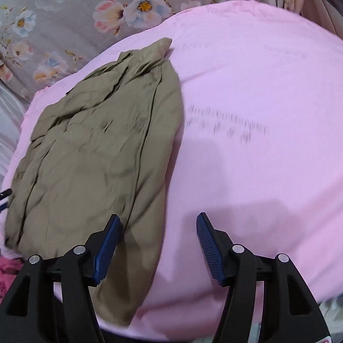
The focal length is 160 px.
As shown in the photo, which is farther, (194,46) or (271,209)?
(194,46)

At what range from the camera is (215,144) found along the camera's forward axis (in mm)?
158

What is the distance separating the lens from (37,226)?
146mm

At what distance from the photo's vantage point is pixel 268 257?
9.1 centimetres

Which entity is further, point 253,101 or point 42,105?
point 42,105

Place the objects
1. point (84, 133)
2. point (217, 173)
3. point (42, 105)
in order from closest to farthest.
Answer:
point (217, 173), point (84, 133), point (42, 105)

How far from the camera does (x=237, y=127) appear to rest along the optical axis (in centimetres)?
15.9

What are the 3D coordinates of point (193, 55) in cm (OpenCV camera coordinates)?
(4.9, -23.8, 27.3)

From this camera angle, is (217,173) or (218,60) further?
(218,60)

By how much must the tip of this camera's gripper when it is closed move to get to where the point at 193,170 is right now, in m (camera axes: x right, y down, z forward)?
(0.029, -0.042, 0.025)

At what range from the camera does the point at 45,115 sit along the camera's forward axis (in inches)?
15.35

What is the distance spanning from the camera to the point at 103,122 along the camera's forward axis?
0.222 meters

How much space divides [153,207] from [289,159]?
129 mm

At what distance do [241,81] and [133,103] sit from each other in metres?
0.158

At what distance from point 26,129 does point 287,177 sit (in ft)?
3.275

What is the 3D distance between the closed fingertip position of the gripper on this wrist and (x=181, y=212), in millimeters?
20

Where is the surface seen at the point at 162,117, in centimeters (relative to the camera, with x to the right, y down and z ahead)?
(-0.9, -6.1, 17.9)

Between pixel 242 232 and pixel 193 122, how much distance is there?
128mm

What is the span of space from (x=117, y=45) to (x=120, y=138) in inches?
28.01

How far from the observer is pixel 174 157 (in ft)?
0.550

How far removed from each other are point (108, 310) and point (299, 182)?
0.189 m

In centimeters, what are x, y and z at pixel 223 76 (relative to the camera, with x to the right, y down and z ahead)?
(8.0, -14.2, 20.6)

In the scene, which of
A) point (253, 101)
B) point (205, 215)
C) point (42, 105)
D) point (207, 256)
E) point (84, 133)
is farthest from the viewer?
point (42, 105)

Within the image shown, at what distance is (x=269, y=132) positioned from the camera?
5.56 inches

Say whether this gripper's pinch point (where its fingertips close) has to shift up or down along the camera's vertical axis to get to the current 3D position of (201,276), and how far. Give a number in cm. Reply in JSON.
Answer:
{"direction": "down", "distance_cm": 3.8}

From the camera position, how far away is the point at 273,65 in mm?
185

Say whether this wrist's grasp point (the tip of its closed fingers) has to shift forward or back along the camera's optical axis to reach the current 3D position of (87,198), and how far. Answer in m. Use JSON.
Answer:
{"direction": "forward", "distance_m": 0.026}
